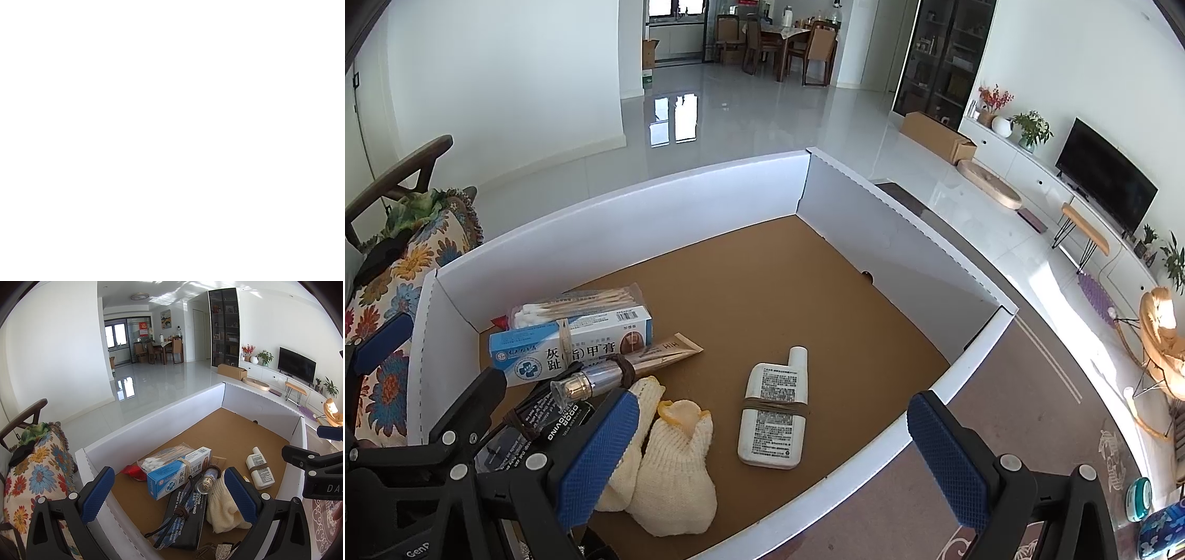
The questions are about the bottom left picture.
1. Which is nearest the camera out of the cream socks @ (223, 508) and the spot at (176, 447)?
The cream socks @ (223, 508).
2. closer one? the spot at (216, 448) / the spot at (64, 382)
The spot at (216, 448).
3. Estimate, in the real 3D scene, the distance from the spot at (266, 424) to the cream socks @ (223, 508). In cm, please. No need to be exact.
~33 centimetres.
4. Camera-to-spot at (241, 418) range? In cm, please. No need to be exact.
~40 centimetres.
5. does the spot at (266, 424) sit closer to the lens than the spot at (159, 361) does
Yep.
